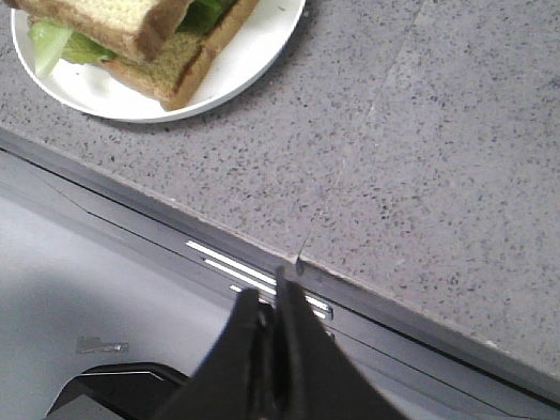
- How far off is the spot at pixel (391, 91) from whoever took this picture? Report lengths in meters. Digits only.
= 0.296
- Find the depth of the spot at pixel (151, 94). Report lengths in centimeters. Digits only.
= 29.3
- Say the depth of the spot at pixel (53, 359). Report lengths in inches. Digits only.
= 45.7
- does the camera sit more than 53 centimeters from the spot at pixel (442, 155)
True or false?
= False
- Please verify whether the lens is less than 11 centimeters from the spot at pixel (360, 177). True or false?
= False
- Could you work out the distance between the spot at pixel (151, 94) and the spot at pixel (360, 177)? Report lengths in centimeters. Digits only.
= 12.6
